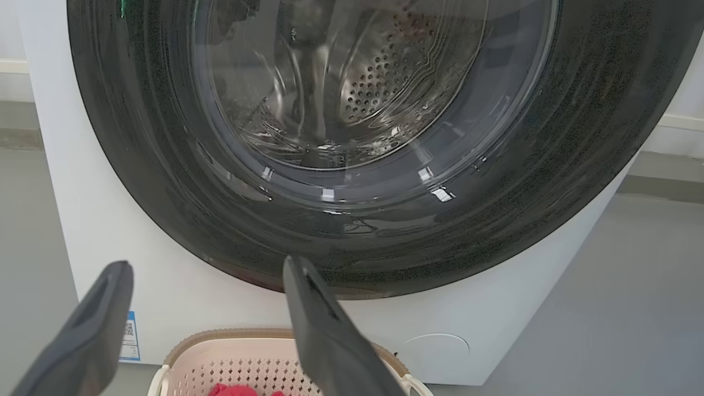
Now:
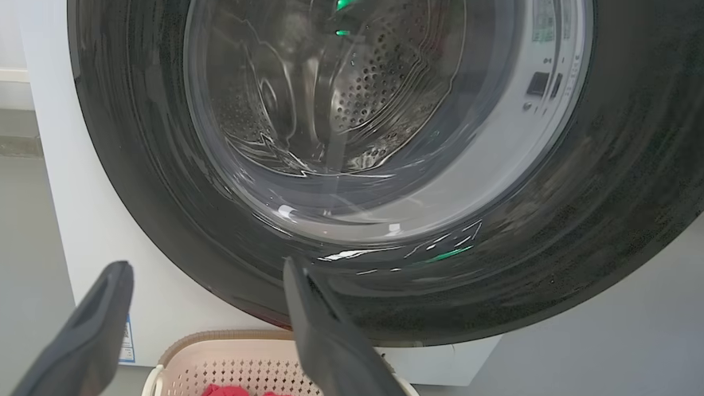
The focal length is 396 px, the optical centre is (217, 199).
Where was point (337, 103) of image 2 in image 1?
[347, 94]
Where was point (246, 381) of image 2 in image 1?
[254, 380]
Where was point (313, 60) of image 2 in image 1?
[323, 49]
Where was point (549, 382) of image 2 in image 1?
[562, 379]
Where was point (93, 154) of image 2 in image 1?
[95, 149]
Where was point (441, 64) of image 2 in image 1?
[459, 53]
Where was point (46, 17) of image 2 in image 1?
[45, 6]
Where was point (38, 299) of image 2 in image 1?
[42, 295]
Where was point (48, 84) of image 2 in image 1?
[48, 75]
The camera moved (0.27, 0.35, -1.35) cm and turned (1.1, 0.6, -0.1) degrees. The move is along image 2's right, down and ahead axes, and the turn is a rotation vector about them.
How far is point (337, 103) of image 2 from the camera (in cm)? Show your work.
In image 1: (347, 94)
Lens distortion: small
With the camera's turn undone = (347, 94) rotated by (-1.1, -0.6, 0.1) degrees = (342, 103)
Shift in x = 342 - 337 = 5 px, too small to triangulate
Depth: about 39.6 cm
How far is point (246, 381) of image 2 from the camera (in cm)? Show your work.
In image 1: (254, 380)
Lens distortion: small
With the camera's turn undone = (254, 380) rotated by (-1.1, -0.6, 0.1) degrees = (250, 389)
Shift in y = 389 - 381 = 8 px, too small to triangulate
Depth: about 52.3 cm
